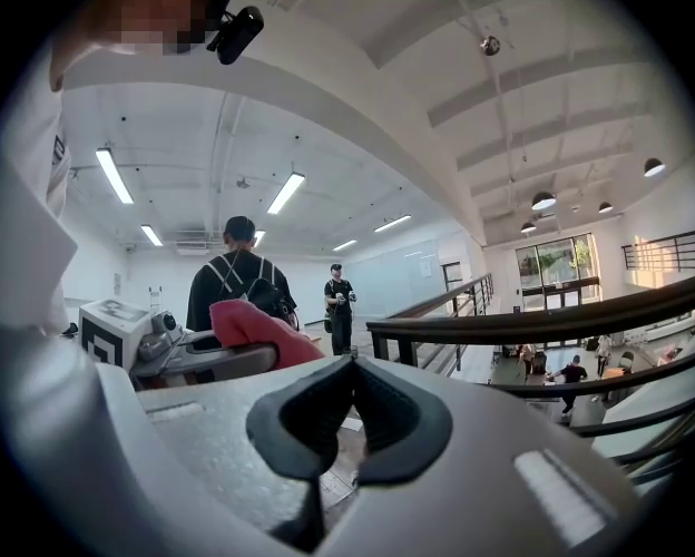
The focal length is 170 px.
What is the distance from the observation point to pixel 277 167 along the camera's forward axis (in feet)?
8.45

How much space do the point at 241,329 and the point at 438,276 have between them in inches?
194.19

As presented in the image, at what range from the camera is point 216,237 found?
4151 millimetres

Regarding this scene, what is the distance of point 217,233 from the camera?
402.2 centimetres

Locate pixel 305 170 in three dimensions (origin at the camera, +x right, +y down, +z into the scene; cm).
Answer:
(-81.7, -205.9, 282.0)

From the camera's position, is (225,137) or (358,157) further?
(358,157)

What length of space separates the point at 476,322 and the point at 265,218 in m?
4.96

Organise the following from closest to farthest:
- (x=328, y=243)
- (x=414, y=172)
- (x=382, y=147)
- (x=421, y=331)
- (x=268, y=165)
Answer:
1. (x=421, y=331)
2. (x=382, y=147)
3. (x=414, y=172)
4. (x=268, y=165)
5. (x=328, y=243)

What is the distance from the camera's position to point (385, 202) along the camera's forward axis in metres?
4.30

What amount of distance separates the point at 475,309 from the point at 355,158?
3302mm

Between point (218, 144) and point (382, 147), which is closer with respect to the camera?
point (382, 147)

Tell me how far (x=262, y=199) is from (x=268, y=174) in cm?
86.4

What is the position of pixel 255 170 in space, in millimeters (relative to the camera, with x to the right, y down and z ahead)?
(-1697, -1948, 2511)

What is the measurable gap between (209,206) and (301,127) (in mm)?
2616

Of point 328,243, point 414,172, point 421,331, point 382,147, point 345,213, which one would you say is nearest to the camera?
point 421,331

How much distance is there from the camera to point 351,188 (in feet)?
11.85

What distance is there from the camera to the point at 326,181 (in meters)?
3.21

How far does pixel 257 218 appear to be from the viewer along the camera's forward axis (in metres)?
4.12

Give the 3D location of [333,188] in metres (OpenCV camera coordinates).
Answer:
(-0.328, -2.046, 3.512)

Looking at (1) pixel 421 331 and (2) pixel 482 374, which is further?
(2) pixel 482 374

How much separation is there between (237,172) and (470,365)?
446.3 cm

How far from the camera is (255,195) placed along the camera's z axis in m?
3.19

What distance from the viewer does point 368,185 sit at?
139.77 inches
